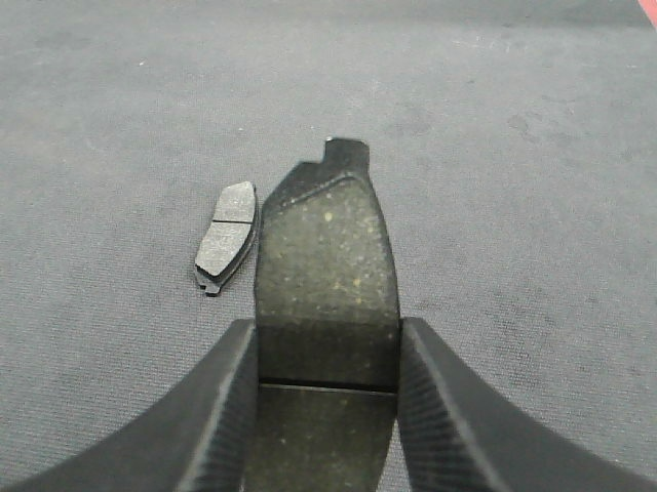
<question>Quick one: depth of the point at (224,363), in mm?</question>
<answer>94 mm</answer>
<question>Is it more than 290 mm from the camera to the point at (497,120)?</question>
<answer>yep</answer>
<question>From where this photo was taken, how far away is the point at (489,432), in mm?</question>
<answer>73 mm</answer>
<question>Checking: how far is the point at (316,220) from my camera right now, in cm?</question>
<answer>12.1 cm</answer>
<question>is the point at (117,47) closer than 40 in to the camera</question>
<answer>yep</answer>
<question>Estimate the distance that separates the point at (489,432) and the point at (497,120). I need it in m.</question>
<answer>0.478 m</answer>
